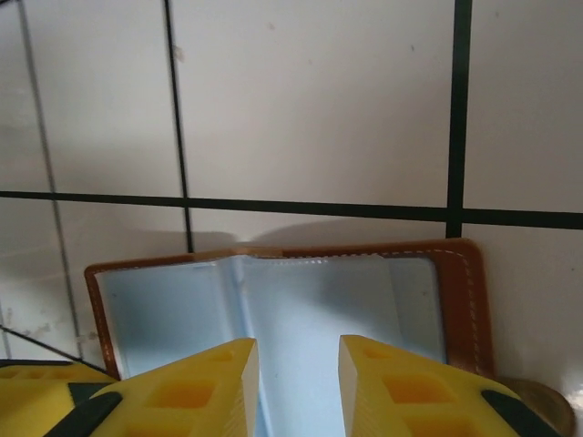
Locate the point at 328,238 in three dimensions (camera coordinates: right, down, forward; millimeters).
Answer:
(12, 5, 116)

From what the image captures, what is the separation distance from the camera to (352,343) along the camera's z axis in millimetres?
83

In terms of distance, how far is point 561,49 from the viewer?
7.9 centimetres

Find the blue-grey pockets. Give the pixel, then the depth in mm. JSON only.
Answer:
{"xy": [301, 291], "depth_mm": 117}

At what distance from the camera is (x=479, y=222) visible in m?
0.094

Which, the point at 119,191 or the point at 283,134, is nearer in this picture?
the point at 283,134

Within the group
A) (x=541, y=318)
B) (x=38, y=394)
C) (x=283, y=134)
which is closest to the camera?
(x=541, y=318)

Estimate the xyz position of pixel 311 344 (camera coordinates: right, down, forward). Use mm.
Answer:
(7, 40, 118)

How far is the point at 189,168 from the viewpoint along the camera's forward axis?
0.141 m

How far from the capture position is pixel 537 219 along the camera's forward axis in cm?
8.7

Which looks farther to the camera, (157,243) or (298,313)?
(157,243)

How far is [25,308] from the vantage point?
0.777 ft

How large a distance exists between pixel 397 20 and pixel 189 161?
0.285 ft

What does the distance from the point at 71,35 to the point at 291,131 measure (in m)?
0.122

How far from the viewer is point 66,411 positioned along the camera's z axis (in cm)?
15.3

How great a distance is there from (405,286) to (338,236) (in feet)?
0.084

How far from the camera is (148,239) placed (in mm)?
161

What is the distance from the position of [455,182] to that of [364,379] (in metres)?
0.057
